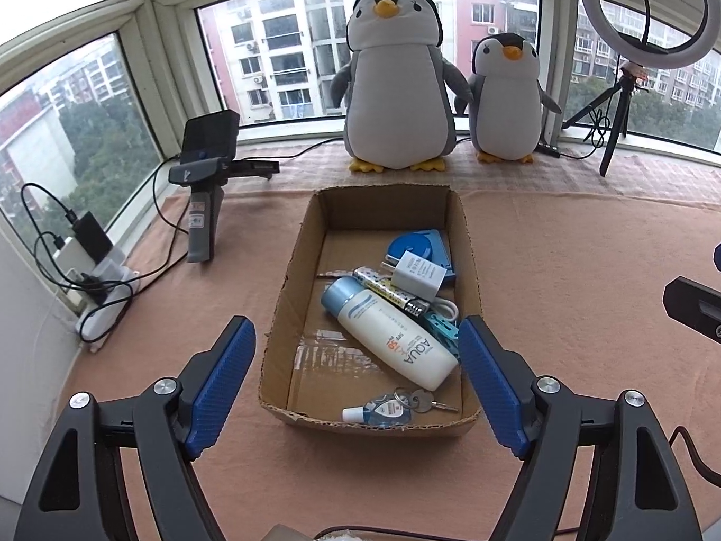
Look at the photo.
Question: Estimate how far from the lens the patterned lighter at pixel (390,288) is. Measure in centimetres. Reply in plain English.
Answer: The patterned lighter at pixel (390,288) sits 31.3cm from the camera.

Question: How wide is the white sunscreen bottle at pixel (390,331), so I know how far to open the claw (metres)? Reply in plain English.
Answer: To fit around the white sunscreen bottle at pixel (390,331), the fingers should spread 0.045m.

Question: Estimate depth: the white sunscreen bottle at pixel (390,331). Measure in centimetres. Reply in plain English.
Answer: The depth of the white sunscreen bottle at pixel (390,331) is 27.6cm.

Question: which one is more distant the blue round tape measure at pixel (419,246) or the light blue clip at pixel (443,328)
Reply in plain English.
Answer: Seen from the camera, of the blue round tape measure at pixel (419,246) and the light blue clip at pixel (443,328) the further one is the blue round tape measure.

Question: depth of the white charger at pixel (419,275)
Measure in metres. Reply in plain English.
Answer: From where the picture was taken, the white charger at pixel (419,275) is about 0.303m away.

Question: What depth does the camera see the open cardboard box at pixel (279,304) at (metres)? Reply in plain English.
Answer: The z-distance from the camera to the open cardboard box at pixel (279,304) is 0.276m.

